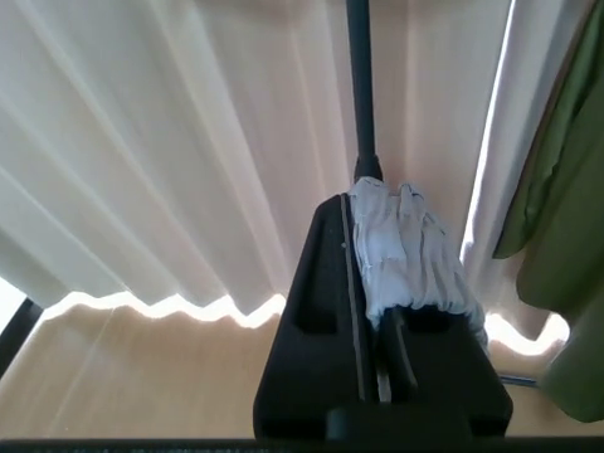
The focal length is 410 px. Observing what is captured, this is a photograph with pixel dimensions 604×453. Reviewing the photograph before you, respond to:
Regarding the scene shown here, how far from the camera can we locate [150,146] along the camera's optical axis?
0.750 m

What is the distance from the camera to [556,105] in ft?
1.727

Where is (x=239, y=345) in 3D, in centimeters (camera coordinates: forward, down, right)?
(125.1, 36.2, -18.8)

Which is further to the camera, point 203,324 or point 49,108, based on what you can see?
point 203,324

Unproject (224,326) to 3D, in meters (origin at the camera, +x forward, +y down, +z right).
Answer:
(1.296, 0.315, -0.242)

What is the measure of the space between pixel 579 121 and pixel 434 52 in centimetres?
21.0

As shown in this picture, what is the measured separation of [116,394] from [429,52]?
49.93 inches

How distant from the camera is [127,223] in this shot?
37.66 inches

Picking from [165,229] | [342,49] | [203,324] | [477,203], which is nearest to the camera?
[342,49]

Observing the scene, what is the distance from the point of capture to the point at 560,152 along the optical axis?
0.568m

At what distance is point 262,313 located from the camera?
129.7 centimetres

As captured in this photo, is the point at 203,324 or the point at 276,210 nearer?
the point at 276,210

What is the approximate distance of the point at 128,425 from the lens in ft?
3.946

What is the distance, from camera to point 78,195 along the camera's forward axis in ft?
2.925

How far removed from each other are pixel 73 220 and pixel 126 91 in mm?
470

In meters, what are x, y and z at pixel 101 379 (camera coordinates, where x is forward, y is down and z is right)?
(1.292, 0.475, -0.621)

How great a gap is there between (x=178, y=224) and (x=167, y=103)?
33.0cm

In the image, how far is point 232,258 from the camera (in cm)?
107.3

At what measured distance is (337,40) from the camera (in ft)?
1.629

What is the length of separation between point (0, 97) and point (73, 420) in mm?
982

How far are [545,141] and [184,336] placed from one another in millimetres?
1136

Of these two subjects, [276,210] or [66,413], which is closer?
[276,210]

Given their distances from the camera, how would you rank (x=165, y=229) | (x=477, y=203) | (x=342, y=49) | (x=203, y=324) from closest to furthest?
(x=342, y=49)
(x=477, y=203)
(x=165, y=229)
(x=203, y=324)
